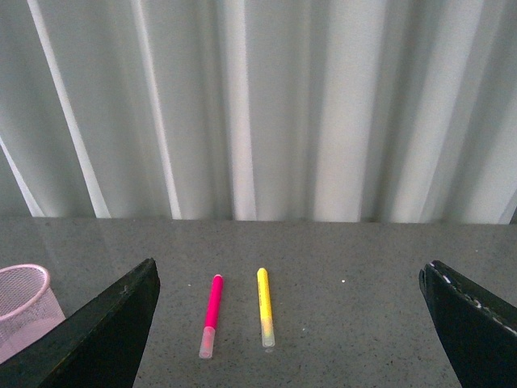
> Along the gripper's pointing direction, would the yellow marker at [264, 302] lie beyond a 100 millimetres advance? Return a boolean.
true
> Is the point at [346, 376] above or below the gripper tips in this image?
below
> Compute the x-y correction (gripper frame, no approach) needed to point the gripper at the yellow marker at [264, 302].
left 0.1 centimetres, then down 28.2 centimetres
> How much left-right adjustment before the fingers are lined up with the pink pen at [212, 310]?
left 7.1 centimetres
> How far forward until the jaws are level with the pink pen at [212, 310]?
22.4 centimetres
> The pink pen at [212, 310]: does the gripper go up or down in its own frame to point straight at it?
down
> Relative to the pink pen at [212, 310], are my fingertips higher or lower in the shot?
higher
